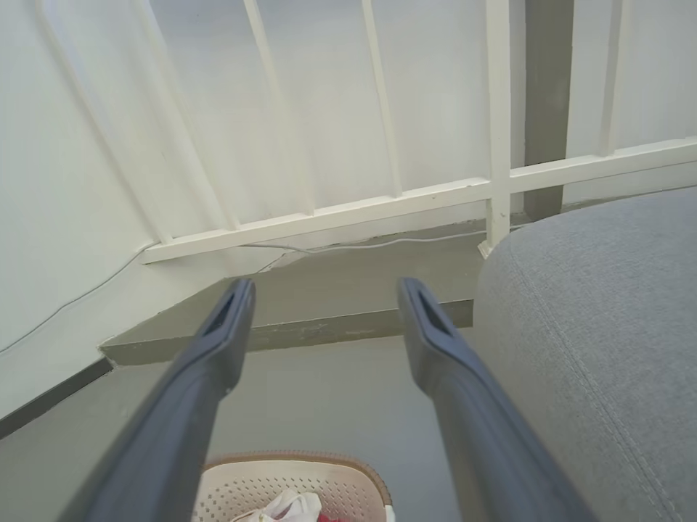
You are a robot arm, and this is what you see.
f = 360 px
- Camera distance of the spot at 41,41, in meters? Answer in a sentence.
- In camera coordinates, the spot at 41,41 has a depth of 0.613 m.
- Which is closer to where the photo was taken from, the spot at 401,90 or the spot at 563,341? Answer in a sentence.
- Between the spot at 401,90 and the spot at 563,341, the lens is nearest to the spot at 563,341.
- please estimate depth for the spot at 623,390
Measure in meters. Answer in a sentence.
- The image puts the spot at 623,390 at a depth of 0.240 m.
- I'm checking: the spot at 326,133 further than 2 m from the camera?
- no
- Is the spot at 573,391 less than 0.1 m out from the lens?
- no
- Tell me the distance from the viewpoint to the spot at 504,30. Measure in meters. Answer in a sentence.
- The estimated depth of the spot at 504,30 from the camera is 0.590 m.
